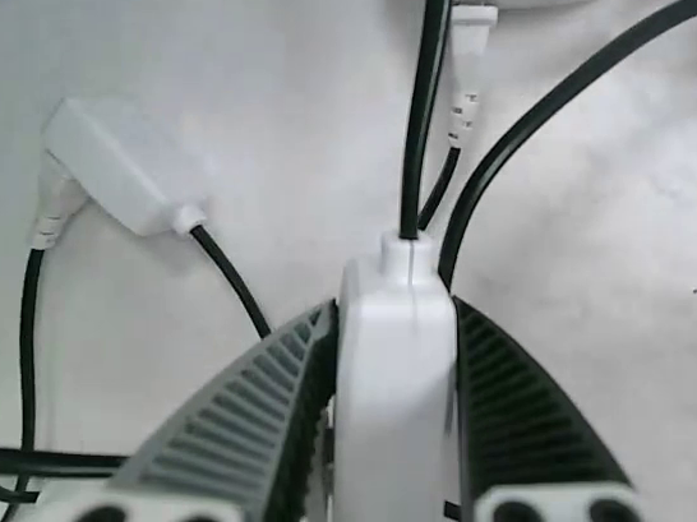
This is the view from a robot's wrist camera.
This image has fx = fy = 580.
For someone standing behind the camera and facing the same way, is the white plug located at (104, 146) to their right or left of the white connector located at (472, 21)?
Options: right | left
left

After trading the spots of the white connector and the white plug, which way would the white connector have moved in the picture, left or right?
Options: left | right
left

